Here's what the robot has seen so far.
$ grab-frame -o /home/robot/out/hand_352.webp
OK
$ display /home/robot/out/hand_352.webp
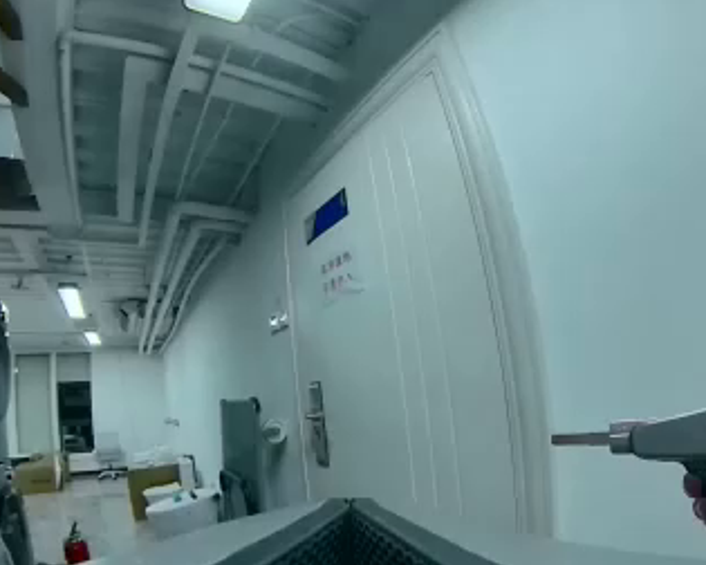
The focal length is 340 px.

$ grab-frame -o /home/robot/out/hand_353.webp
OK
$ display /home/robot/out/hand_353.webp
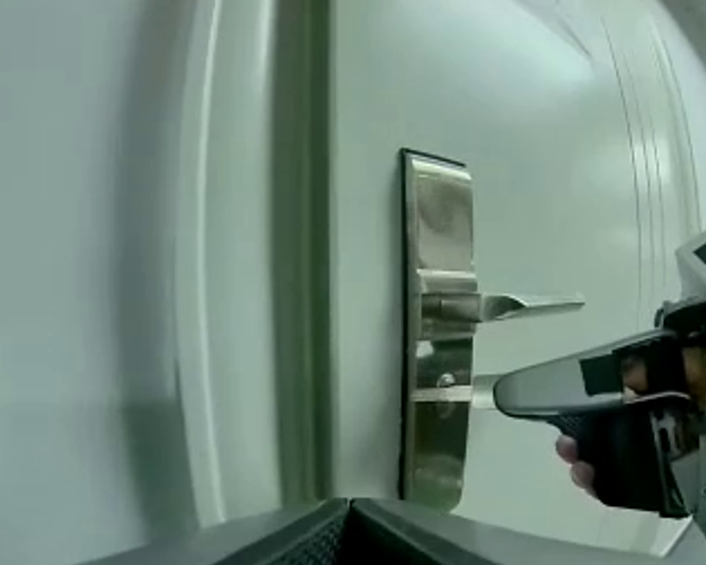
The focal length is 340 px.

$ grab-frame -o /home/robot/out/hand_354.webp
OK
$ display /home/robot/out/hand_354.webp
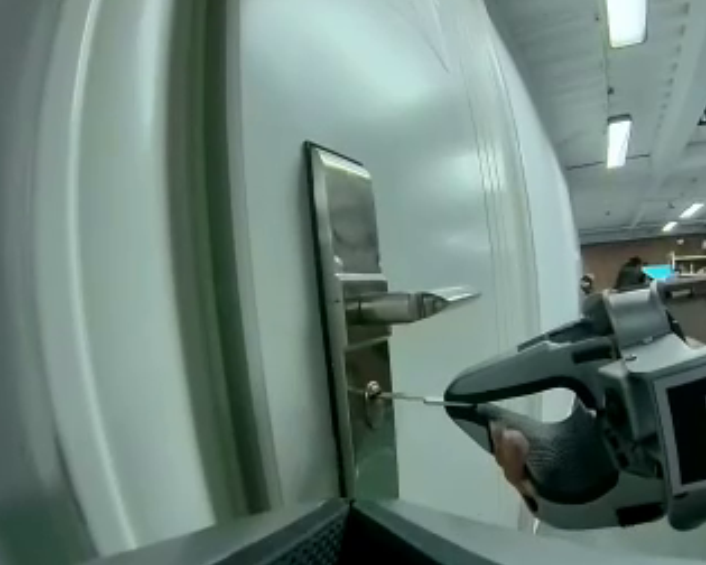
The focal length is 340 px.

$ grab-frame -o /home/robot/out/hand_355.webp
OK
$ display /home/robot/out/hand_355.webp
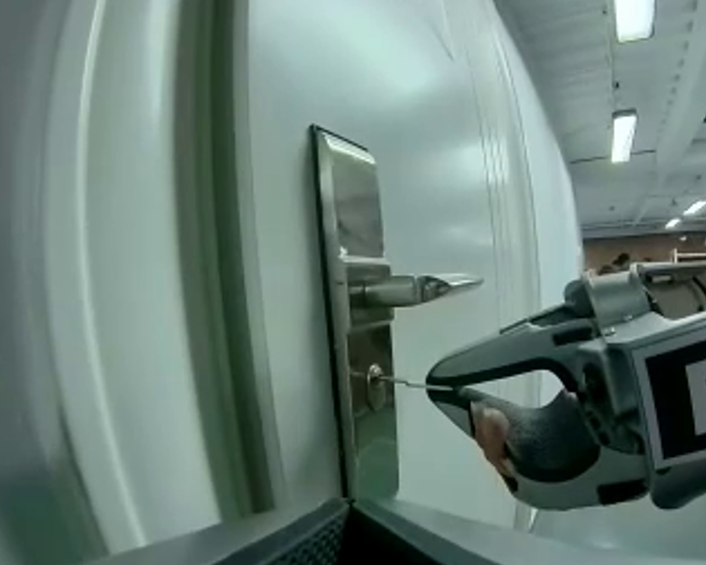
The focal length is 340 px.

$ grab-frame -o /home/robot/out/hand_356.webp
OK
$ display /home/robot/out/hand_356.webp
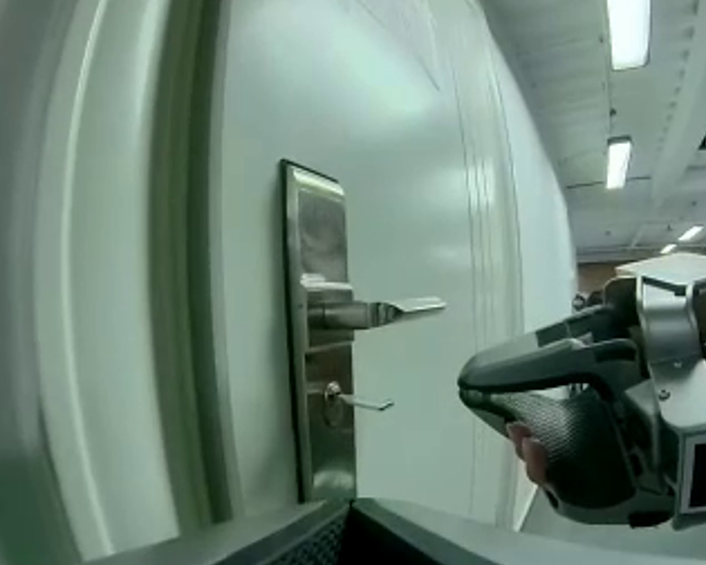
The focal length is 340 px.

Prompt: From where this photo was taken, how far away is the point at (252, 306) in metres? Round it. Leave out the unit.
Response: 0.2

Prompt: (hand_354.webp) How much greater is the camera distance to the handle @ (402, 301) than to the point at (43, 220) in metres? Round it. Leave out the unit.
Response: 0.1

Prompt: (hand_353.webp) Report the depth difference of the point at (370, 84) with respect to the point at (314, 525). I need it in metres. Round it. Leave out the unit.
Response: 0.2

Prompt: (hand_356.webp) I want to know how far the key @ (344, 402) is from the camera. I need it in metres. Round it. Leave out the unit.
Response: 0.3

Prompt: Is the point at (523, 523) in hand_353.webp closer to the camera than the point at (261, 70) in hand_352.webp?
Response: yes

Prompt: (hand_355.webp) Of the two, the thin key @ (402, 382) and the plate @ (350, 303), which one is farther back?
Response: thin key

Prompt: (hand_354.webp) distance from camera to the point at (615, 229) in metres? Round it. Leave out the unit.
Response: 4.4

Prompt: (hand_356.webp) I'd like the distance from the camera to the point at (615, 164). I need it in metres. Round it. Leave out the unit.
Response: 2.4

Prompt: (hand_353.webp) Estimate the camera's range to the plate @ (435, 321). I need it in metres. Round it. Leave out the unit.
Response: 0.3

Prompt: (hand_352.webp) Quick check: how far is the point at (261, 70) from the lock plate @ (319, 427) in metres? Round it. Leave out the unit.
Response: 1.5

